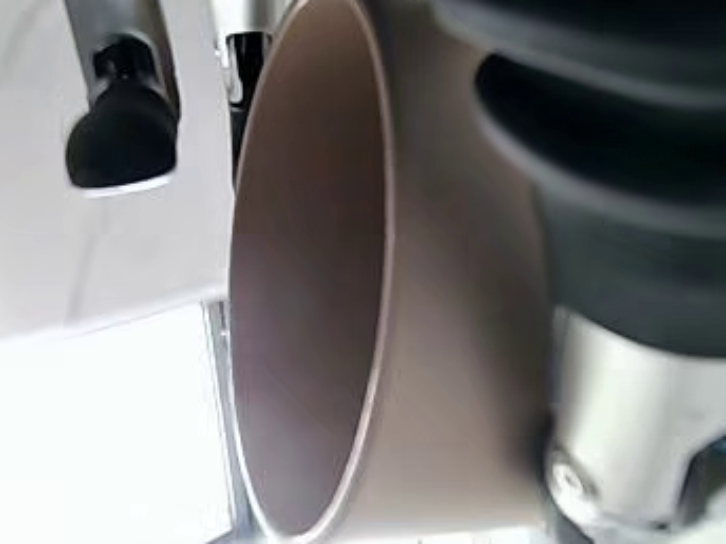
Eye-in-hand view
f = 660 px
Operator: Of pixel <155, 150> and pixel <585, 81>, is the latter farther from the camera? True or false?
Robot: false
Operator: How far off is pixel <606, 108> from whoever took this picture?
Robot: about 5.8 cm
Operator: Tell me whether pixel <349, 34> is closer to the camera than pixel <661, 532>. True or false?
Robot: false
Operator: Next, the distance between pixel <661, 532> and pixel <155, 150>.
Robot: about 10.8 cm
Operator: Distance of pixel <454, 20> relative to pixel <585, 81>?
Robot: about 1.4 cm
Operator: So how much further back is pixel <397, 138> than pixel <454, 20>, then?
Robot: about 2.3 cm
